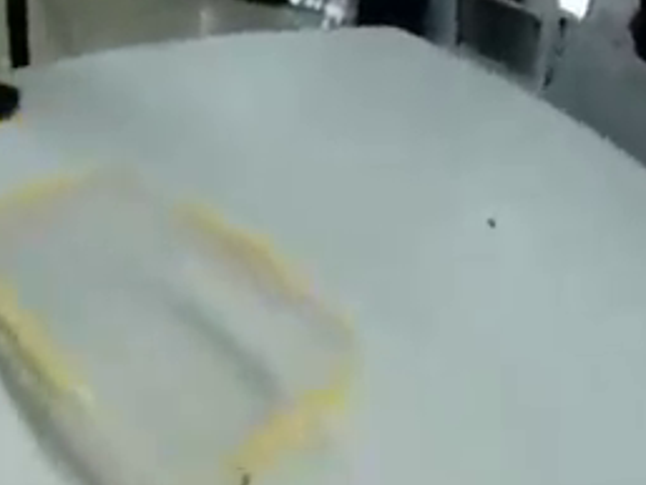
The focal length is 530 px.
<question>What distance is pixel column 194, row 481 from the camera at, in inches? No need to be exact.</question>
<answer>9 in from the camera.</answer>
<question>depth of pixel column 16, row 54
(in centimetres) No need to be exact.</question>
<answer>Pixel column 16, row 54 sits about 73 cm away.</answer>
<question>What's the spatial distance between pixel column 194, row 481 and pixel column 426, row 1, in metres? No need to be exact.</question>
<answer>Straight line: 4.24 m.</answer>
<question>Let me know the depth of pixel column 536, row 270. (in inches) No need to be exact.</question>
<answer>Its depth is about 18 in.</answer>
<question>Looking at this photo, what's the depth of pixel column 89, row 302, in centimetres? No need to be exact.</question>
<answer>Estimated at 28 cm.</answer>
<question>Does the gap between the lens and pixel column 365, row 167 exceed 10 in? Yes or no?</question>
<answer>Yes.</answer>
